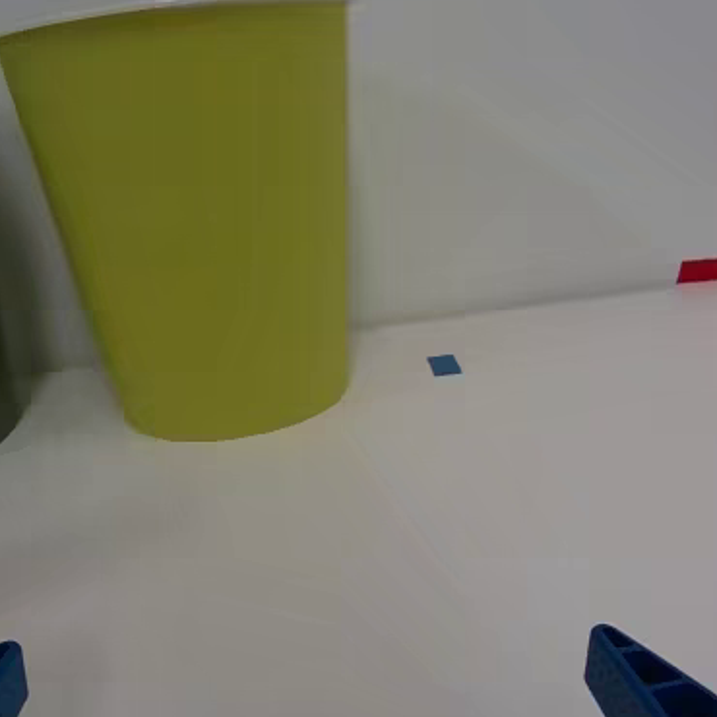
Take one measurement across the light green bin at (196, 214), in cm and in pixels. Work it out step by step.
Real size ≈ 22.7 cm
Opposite edges: (166, 8), (219, 439)
Apparent size = √((219 − 166)² + (439 − 8)²) = 434 px
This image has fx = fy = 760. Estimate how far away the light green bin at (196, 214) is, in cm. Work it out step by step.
Distance = focal length × real size / apparent size = 760 × 22.7 / 434 = 39.8 cm
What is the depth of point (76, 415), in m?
0.525
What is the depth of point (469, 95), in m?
0.542
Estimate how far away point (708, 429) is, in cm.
40.2
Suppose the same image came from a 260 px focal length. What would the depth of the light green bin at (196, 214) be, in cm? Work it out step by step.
Distance = focal length × real size / apparent size = 260 × 22.7 / 434 = 13.6 cm
